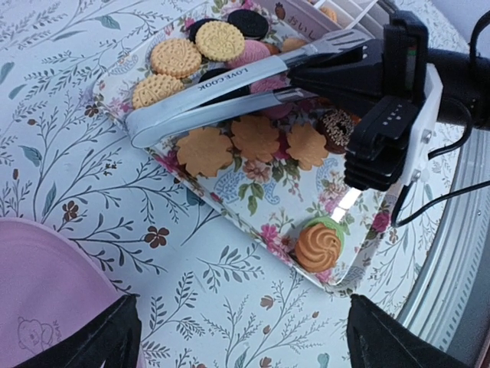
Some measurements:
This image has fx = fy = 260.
<question>To get the flowered tray at (306, 199) to the pink plate at (37, 292), which way does it have to go in the frame: down or up?</question>
<answer>down</answer>
<question>The pink plate at (37, 292) left or right of gripper?</question>
<answer>left</answer>
<question>Which way, left or right, should the flowered tray at (306, 199) be dragged across the image to reach the pink plate at (37, 292)?</question>
<answer>left</answer>
